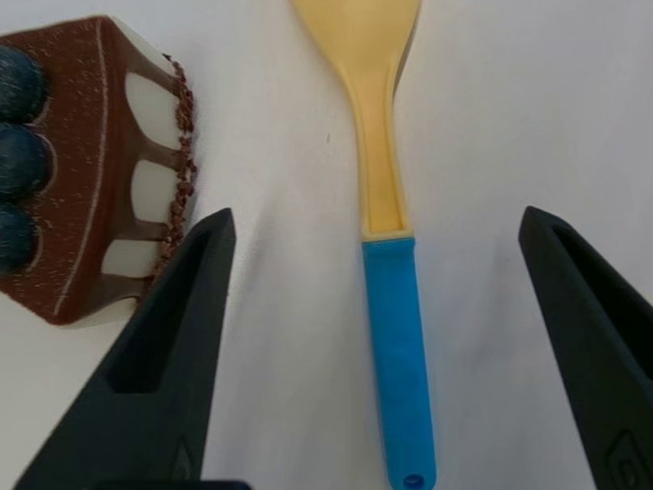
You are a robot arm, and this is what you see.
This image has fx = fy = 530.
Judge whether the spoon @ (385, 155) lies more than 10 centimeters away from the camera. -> yes
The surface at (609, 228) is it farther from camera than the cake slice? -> yes
